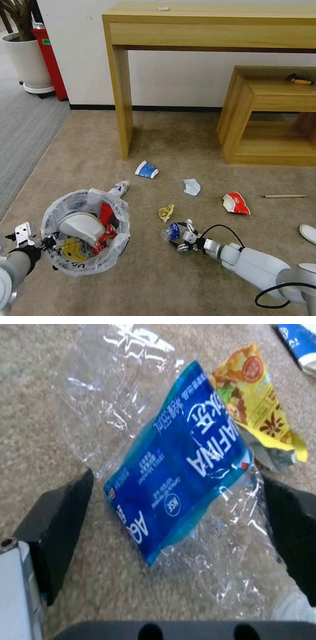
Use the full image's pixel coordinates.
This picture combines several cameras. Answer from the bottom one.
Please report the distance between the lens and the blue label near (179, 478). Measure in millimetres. From where the picture was taken, the blue label near (179, 478) is about 107 millimeters away.
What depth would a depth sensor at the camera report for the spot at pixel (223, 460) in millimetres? From where the picture was taken, the spot at pixel (223, 460) is about 101 millimeters away.
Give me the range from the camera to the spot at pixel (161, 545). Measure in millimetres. The spot at pixel (161, 545) is at a depth of 114 millimeters.
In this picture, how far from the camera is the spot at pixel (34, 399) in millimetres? The spot at pixel (34, 399) appears at a camera distance of 145 millimeters.
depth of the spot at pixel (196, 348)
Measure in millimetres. Relative to the camera, the spot at pixel (196, 348) sits at a depth of 252 millimeters.
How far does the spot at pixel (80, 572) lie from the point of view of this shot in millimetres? The spot at pixel (80, 572) appears at a camera distance of 109 millimeters.
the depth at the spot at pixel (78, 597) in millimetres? The camera is separated from the spot at pixel (78, 597) by 104 millimeters.
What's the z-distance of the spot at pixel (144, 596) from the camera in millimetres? As far as I can tell, the spot at pixel (144, 596) is 115 millimeters from the camera.
